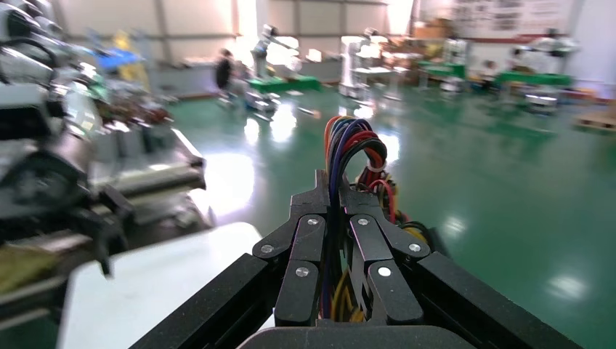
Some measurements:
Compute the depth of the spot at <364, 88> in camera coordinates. 6.91 meters.
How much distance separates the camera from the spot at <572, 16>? 5.65 meters.
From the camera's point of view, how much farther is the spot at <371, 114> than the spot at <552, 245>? 3.31 meters.
